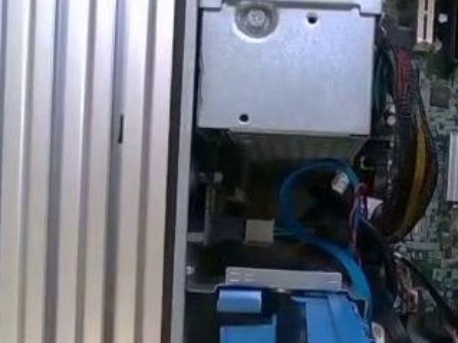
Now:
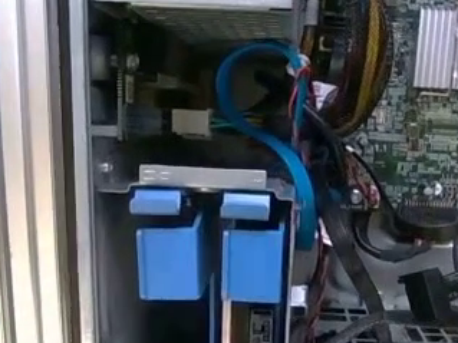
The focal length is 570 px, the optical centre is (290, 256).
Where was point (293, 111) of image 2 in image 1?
[353, 221]
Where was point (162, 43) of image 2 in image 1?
[239, 162]
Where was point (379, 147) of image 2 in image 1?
[416, 254]
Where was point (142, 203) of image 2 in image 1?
[228, 302]
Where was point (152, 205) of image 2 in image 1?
[237, 304]
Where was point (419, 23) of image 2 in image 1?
[449, 146]
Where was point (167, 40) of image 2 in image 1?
[243, 160]
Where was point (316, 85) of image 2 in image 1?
[366, 199]
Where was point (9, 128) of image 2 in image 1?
[67, 237]
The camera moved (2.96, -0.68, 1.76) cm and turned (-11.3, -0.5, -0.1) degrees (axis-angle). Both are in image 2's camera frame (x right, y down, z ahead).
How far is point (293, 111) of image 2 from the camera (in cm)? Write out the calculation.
Match in image 1: (353, 221)
Lens distortion: small
Corrected for the turn = (353, 221) rotated by (11.3, 0.5, 0.1) degrees = (360, 105)
Shift in x = 360 - 293 = 67 px
Pixels from centre = 360 - 290 = 70 px
Depth = (focal length * move right - pixels from centre * move ahead) / shift = (570 * 2.96 - 70 * 1.76) / 67 = (1687.2 - 123.2) / 67 = 1564 / 67 = 23.3 cm
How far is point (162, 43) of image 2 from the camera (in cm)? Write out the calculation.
Match in image 1: (239, 162)
Lens distortion: small
Corrected for the turn = (239, 162) rotated by (11.3, 0.5, 0.1) degrees = (242, 41)
Shift in x = 242 - 162 = 80 px
Pixels from centre = 242 - 290 = -48 px
Depth = (focal length * move right - pixels from centre * move ahead) / shift = (570 * 2.96 - (-48) * 1.76) / 80 = (1687.2 - (-84.48)) / 80 = 1771.68 / 80 = 22.1 cm
